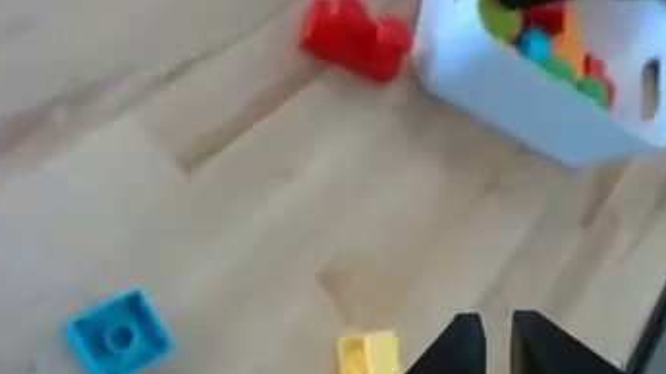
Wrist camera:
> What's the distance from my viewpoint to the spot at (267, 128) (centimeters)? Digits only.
37.4
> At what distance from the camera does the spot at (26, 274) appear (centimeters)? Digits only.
30.0
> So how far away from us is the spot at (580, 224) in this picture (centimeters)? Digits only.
47.3
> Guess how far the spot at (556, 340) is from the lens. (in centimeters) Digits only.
8.6
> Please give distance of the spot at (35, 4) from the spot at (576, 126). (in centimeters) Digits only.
32.4
